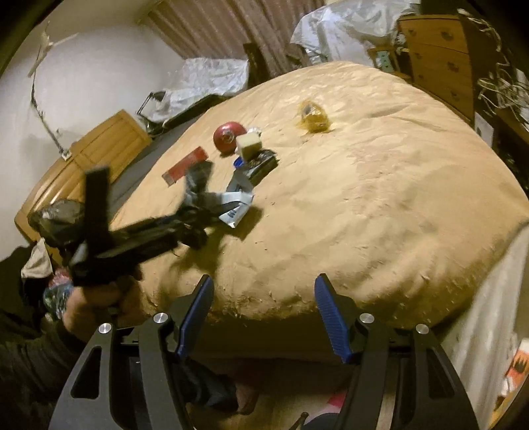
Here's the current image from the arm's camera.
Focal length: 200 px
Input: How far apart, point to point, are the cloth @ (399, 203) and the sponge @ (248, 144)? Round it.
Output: Around 0.25 meters.
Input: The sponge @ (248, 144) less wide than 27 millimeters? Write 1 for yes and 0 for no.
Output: 0
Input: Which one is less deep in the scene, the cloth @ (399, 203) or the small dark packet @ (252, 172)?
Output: the cloth
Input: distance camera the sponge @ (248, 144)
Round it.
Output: I'd estimate 0.32 meters.
